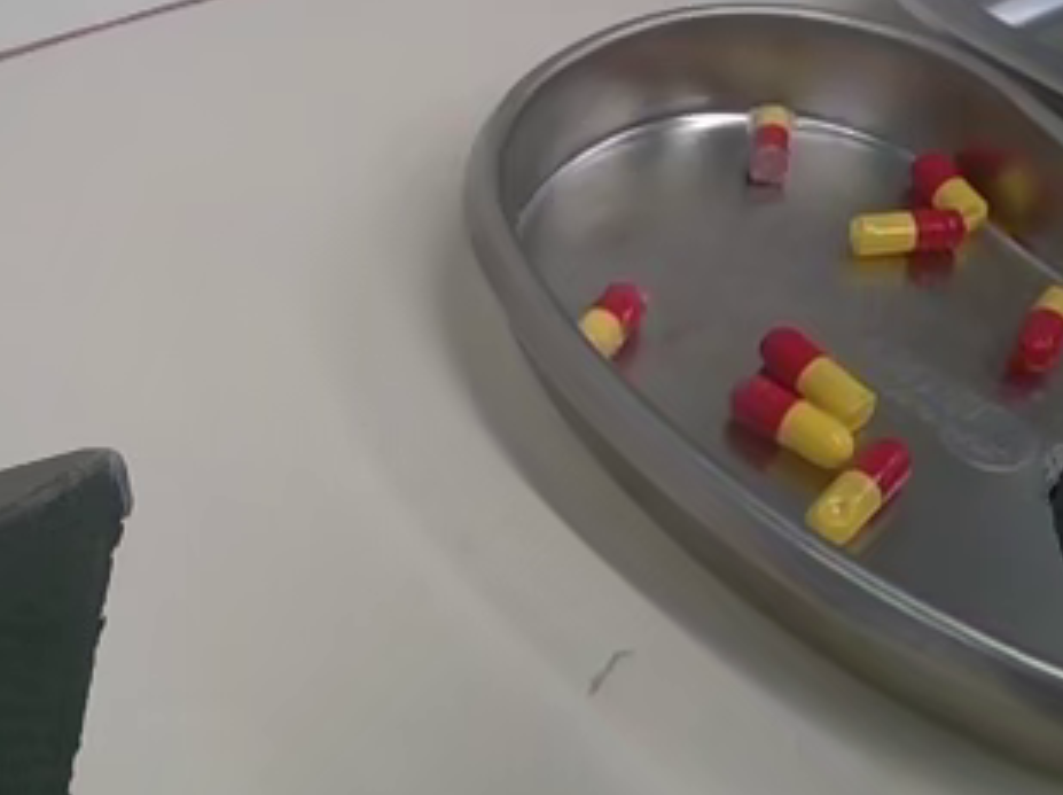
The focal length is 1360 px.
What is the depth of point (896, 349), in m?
0.226
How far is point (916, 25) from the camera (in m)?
0.302
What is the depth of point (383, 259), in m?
0.236
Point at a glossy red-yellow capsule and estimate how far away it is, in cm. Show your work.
Position in the image: (799, 366)
Edge pixels: (765, 341), (871, 412)
Apparent span = √((871 − 765)² + (412 − 341)²) = 128 px
Real span ≈ 2.1 cm
Depth = focal length × real span / apparent span = 1360 × 2.1 / 128 = 22.3 cm
